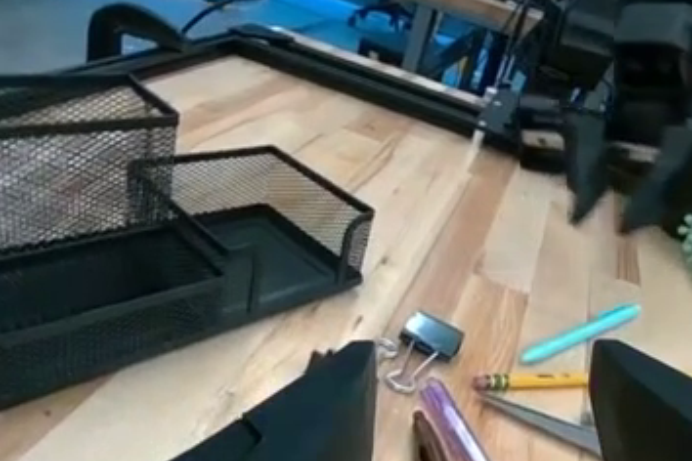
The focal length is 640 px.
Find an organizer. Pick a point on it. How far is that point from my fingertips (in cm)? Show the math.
Where the fingertips would meet: at (489, 373), depth ≈ 11.0 cm
Organizer: at (94, 247), depth ≈ 31.9 cm
Ahead = object depth − fingertip depth = 31.9 − 11.0 = 20.9 cm
Right of the fingertips ≈ -18.0 cm
Down from the fingertips ≈ -2.7 cm
Total distance = √(ahead² + right² + down²) = √(20.9² + (-18.0)² + (-2.7)²) = 27.7 cm
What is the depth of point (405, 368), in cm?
35.1
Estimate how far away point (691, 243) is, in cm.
59.5
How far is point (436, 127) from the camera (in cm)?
73.0
